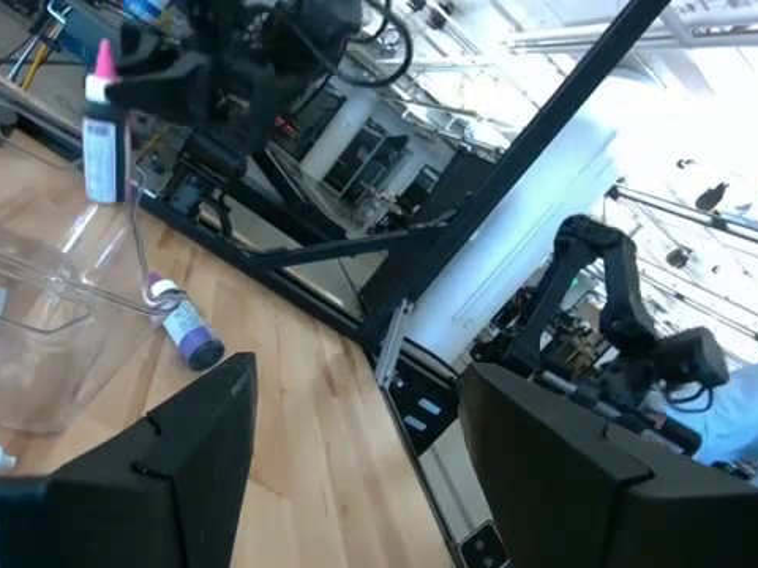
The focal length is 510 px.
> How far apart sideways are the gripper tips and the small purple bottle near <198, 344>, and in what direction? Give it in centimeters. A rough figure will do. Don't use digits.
left by eleven centimetres
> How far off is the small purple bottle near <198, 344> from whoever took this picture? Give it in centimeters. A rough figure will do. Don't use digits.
forty-two centimetres
